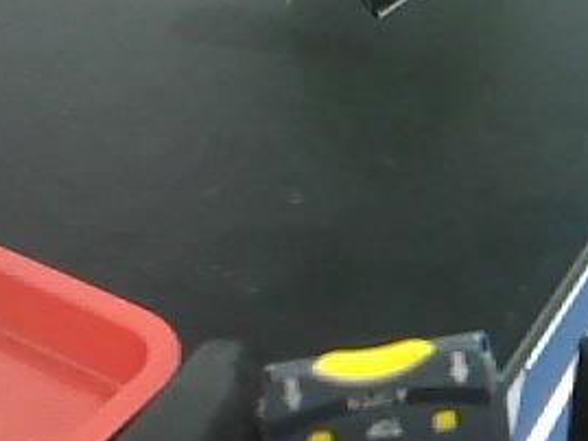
pixel [506, 101] depth value:
78.8 centimetres
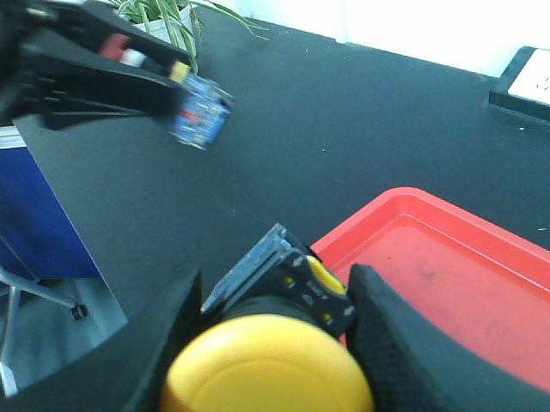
pixel [534, 68] depth value:
68.0 centimetres
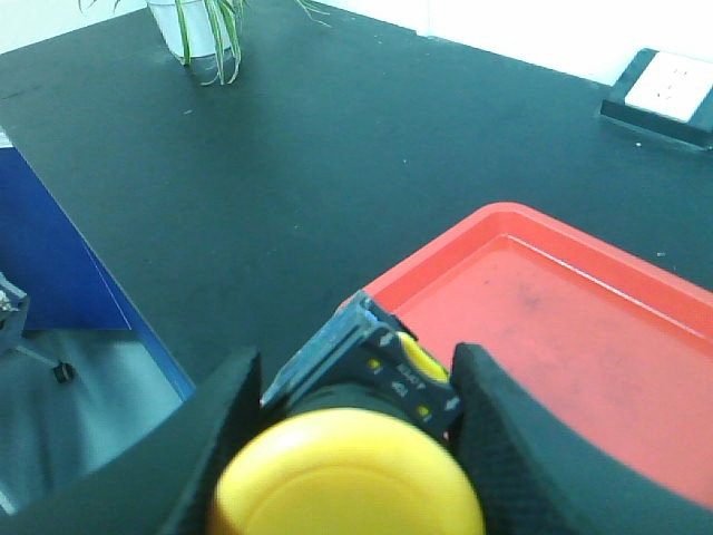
pixel [382, 315] depth value:
13.2 centimetres
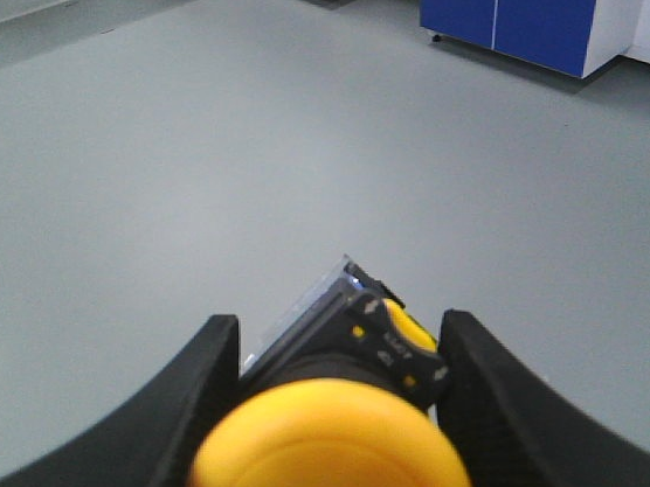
pixel [484, 42] depth value:
227.1 centimetres
